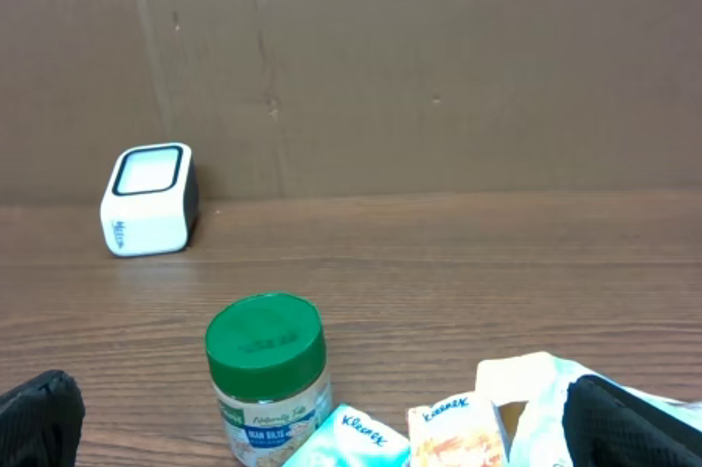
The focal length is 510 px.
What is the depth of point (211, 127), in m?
0.631
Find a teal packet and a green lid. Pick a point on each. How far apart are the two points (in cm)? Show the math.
Teal packet: pixel (353, 456), depth ≈ 26.2 cm
Green lid: pixel (266, 354), depth ≈ 25.7 cm
Gap across the image ≈ 7.1 cm
Depth gap = 26.2 - 25.7 = 0.5 cm
Distance = √(gap across the image² + depth gap²) = √(7.1² + 0.5²) = 7.1 cm
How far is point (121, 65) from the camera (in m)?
0.615
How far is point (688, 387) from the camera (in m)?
0.315
